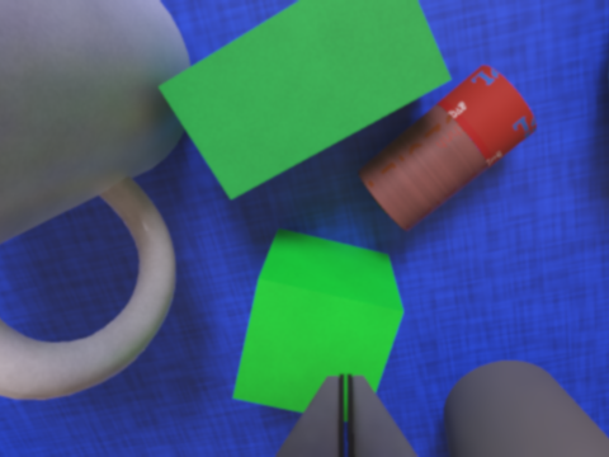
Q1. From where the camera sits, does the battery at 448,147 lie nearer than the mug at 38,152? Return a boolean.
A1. False

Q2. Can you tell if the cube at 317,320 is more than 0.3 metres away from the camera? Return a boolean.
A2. False

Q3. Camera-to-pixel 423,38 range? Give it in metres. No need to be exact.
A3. Looking through the camera, pixel 423,38 is about 0.10 metres away.

